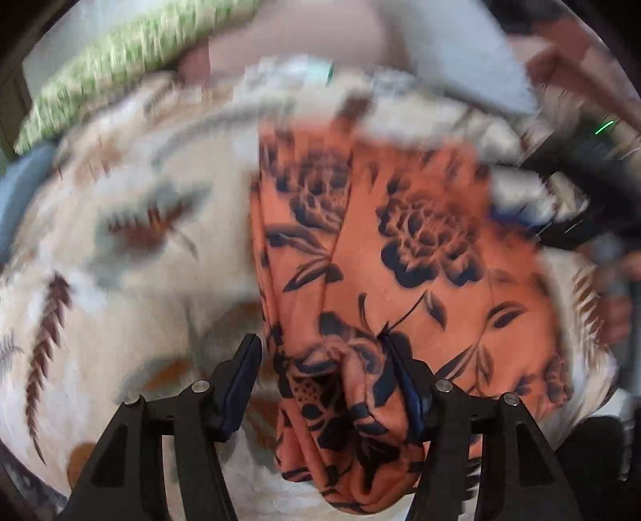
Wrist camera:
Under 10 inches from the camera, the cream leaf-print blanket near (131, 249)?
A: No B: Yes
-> B
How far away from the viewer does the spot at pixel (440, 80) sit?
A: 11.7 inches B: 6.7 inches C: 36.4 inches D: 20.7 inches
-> A
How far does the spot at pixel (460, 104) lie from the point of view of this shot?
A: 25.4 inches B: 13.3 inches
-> B
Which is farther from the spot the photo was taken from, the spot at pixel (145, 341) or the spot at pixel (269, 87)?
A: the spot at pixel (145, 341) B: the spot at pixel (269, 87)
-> B
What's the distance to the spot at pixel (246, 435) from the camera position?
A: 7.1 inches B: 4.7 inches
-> B
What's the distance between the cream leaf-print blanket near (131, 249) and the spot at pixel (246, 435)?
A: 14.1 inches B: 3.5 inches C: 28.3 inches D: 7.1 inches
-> D
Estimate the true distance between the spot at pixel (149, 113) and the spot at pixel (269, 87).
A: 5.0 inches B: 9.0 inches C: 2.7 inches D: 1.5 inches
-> B
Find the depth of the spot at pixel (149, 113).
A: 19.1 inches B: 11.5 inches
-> B
